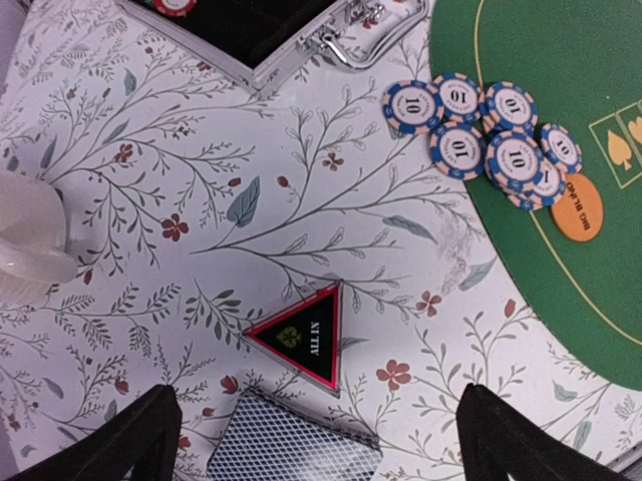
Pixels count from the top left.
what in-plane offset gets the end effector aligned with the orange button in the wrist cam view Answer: right 6.9 inches, up 1.0 inches
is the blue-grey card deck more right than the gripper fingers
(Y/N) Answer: N
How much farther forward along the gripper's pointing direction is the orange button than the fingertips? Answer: approximately 4.5 inches
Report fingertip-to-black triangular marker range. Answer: approximately 3.7 inches
